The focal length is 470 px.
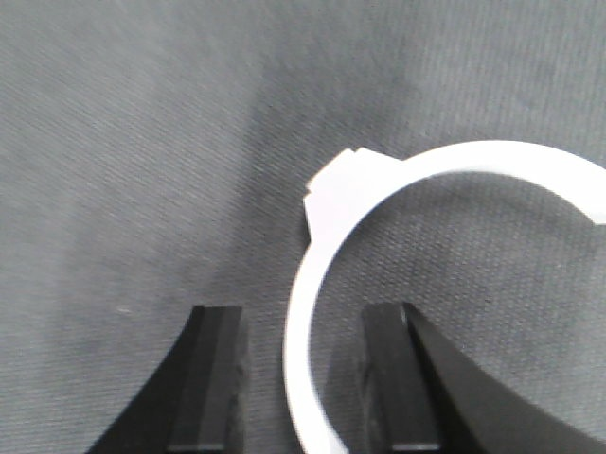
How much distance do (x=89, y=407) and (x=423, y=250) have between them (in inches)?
4.64

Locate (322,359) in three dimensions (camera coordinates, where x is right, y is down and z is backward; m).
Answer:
(0.007, 0.048, -0.152)

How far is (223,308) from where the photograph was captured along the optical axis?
10.5 cm

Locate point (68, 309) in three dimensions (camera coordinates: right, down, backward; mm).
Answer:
(-75, 32, -152)

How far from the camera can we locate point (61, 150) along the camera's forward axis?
0.155 meters

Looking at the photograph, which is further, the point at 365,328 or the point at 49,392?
the point at 49,392

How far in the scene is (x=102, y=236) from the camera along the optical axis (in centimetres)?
15.3

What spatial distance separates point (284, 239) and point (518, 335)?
81 mm

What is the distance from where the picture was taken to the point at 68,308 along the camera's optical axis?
0.498 ft

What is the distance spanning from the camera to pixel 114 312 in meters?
0.151

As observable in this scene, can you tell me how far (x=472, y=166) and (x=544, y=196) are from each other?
30 millimetres

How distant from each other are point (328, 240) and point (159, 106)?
0.073 metres

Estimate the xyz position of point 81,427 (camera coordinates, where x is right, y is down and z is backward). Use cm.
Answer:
(-6.9, 6.8, -14.9)

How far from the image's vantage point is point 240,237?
0.152 m

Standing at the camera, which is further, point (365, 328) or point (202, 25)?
point (202, 25)

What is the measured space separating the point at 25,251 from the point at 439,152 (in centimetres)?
13.4

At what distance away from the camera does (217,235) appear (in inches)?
5.99

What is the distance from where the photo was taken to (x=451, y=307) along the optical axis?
152 millimetres

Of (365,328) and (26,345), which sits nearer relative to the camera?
(365,328)

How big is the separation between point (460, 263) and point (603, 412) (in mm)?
64

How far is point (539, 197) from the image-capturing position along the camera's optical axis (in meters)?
0.152
